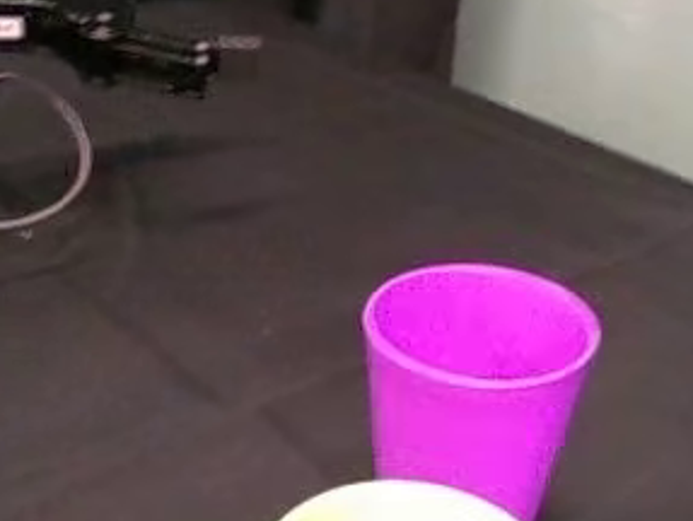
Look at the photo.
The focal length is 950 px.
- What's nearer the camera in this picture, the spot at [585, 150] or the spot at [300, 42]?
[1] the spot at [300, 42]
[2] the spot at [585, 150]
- 2
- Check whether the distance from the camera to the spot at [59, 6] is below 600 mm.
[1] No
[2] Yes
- 2
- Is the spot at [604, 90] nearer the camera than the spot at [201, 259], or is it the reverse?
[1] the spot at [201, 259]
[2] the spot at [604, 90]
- 1
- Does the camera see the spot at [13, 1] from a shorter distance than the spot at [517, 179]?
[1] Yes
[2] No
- 1
